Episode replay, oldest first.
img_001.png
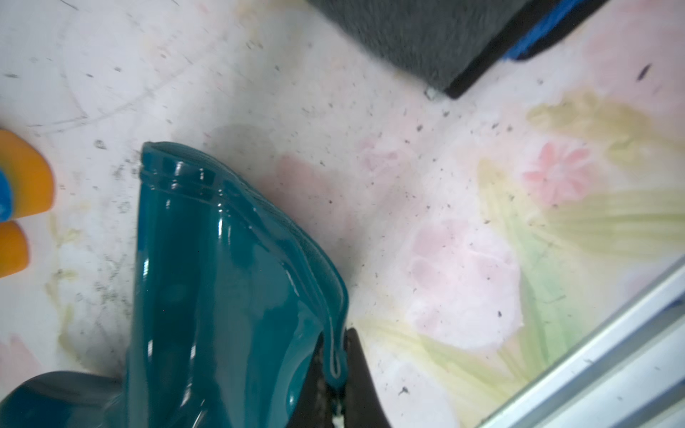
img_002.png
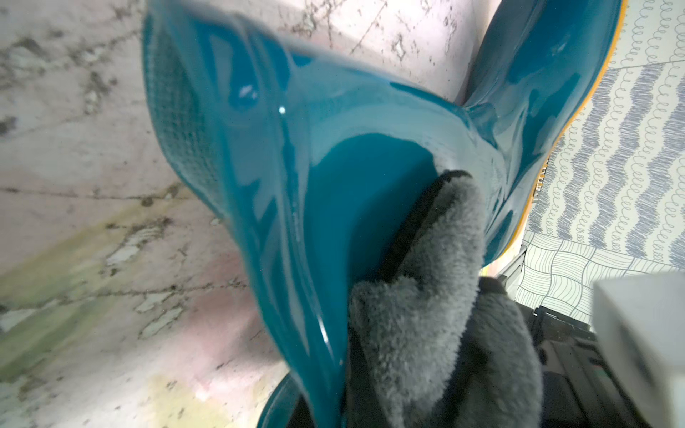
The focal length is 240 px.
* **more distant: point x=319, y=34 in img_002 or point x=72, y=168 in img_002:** point x=319, y=34 in img_002
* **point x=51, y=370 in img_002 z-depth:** 7.6 cm
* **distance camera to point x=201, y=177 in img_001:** 14.0 cm
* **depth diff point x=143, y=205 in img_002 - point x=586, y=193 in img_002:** -46.4 cm
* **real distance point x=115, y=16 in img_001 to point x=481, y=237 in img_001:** 28.7 cm
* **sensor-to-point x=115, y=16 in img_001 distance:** 17.5 cm
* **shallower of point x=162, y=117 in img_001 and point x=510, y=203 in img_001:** point x=510, y=203 in img_001
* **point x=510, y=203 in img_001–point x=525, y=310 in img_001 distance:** 5.9 cm
